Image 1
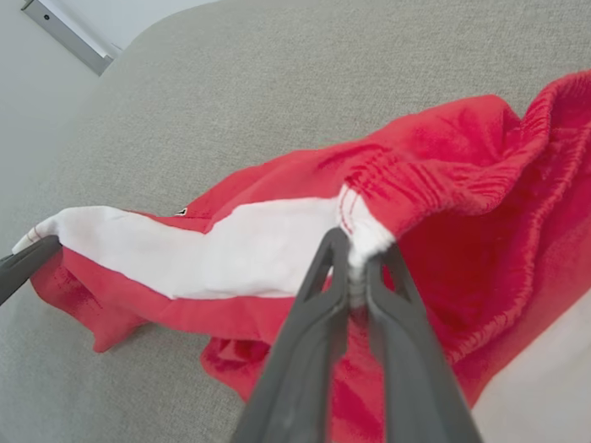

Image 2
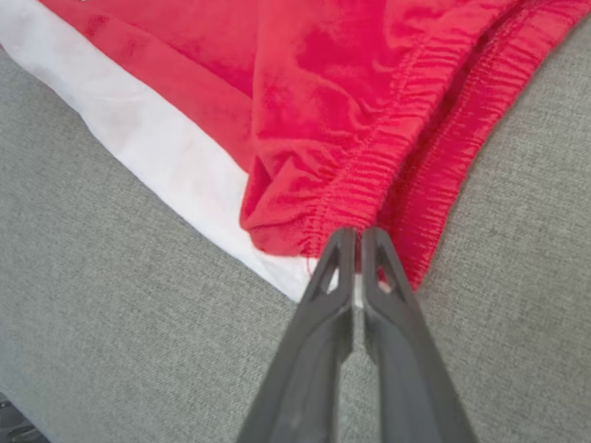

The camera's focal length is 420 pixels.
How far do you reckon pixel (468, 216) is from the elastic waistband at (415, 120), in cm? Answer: 3.3
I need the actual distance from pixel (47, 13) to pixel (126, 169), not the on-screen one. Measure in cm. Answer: 6.9
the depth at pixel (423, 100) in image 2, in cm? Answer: 11.6
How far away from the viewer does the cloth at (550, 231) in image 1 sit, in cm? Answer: 14.4
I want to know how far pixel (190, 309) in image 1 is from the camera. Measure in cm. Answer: 20.2
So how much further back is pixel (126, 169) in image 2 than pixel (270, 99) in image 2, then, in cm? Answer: 5.2
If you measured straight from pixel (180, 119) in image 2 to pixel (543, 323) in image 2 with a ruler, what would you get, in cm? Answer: 13.9
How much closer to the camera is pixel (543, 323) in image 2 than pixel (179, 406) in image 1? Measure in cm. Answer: 12.8
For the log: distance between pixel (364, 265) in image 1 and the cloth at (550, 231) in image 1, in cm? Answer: 10.1
